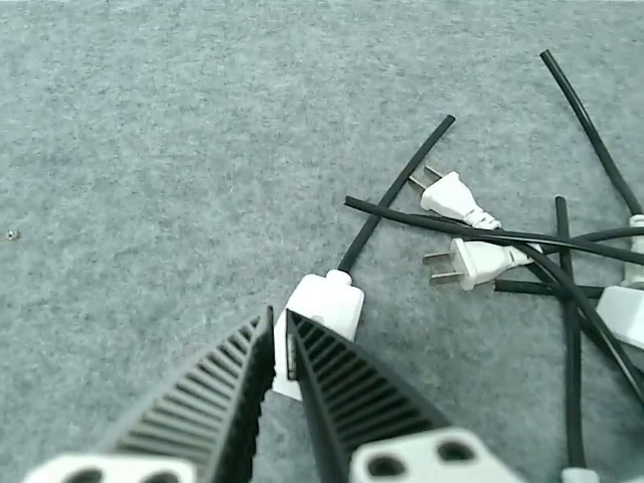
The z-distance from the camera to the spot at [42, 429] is 0.175 m.
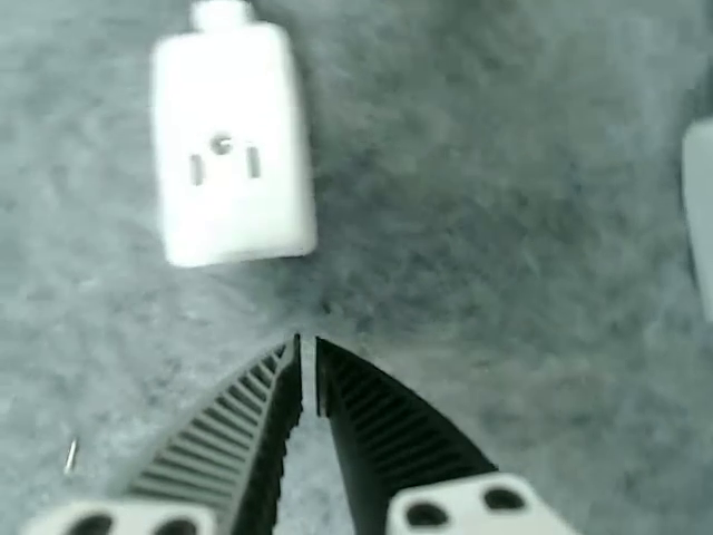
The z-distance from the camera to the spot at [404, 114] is 0.120 m.
